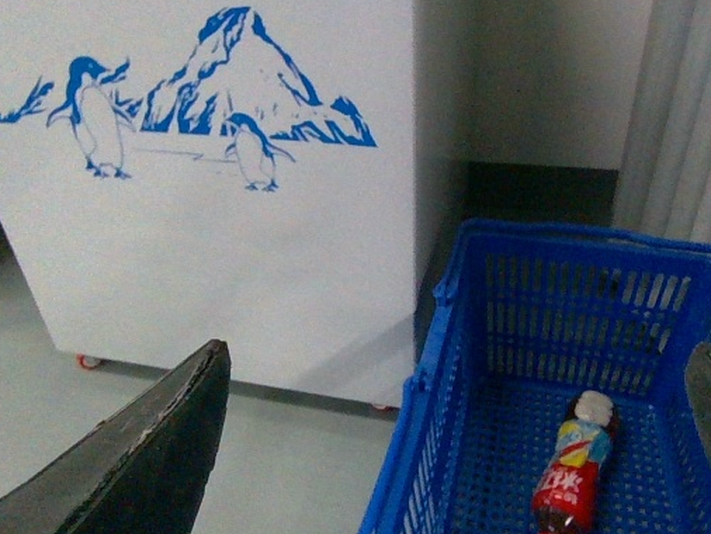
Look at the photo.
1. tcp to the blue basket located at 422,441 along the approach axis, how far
0.224m
